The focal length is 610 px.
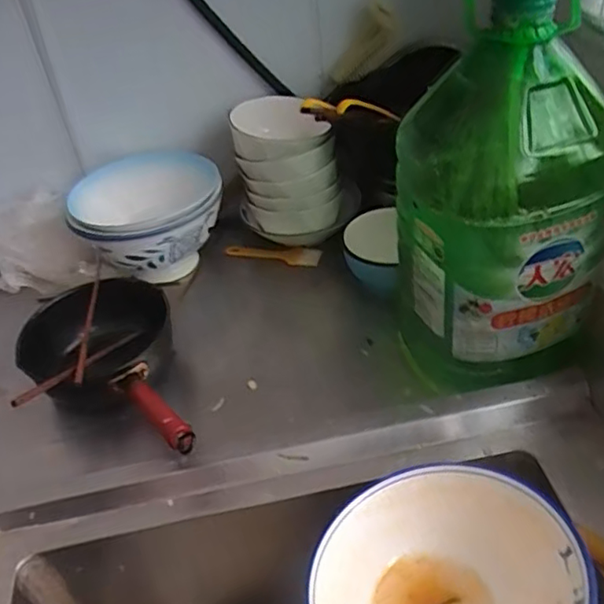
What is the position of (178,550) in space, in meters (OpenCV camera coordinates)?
(-0.128, 0.259, 0.632)

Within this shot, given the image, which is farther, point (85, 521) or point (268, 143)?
point (268, 143)

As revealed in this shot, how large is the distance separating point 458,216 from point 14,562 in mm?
527

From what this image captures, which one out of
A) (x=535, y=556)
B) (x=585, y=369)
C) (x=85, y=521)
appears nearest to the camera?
(x=535, y=556)

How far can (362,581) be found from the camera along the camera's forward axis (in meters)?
0.521

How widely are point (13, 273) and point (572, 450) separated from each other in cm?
81.8

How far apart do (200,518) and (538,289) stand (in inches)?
15.71

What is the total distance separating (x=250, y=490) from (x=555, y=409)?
0.333 meters

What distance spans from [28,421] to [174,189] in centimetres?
41.5

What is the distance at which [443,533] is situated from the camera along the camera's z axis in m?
0.541

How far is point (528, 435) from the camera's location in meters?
0.627

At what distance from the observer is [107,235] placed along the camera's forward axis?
846 millimetres

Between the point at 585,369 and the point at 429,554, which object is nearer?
the point at 429,554

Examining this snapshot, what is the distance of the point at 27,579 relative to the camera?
0.586 m

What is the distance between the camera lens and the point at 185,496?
611 millimetres

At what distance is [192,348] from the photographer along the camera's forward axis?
32.65 inches

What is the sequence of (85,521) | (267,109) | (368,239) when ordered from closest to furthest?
(85,521) → (368,239) → (267,109)

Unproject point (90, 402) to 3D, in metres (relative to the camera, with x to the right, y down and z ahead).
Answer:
(-0.261, 0.123, 0.747)

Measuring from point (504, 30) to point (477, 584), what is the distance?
0.472 m

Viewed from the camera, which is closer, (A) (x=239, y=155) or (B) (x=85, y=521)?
(B) (x=85, y=521)

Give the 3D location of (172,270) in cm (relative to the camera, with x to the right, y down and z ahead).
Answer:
(-20.7, -5.0, 97.4)

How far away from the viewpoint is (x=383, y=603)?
0.529m

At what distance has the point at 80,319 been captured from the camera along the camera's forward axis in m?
0.811
